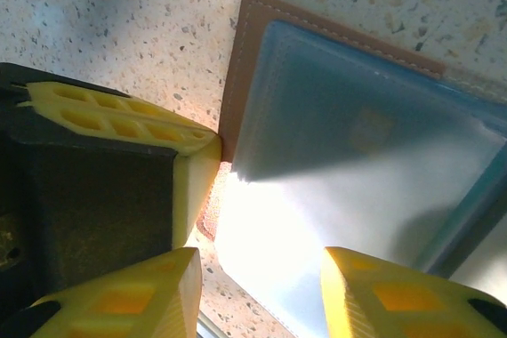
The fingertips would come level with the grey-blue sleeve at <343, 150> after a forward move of 11 millimetres.
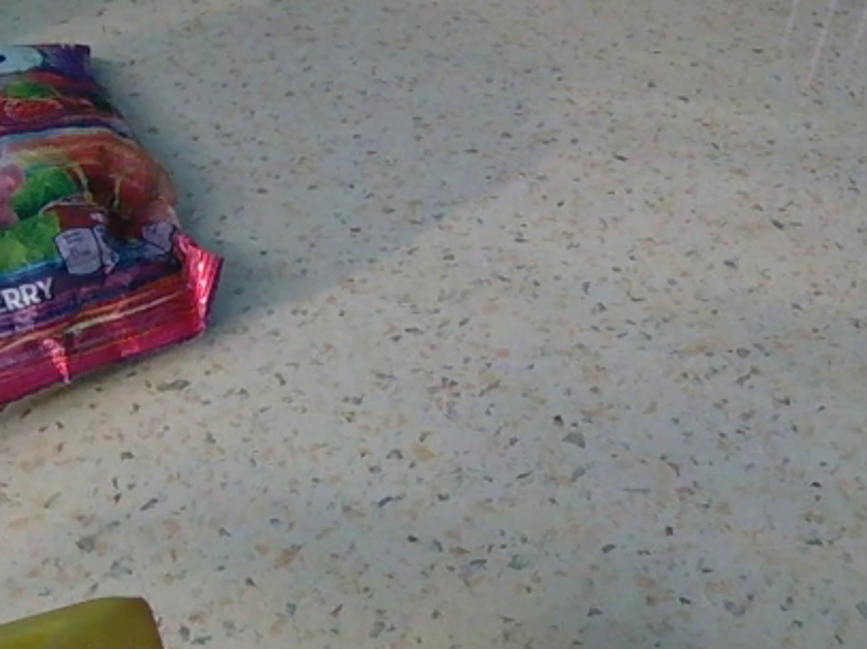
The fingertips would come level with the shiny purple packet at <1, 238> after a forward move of 109 millimetres.
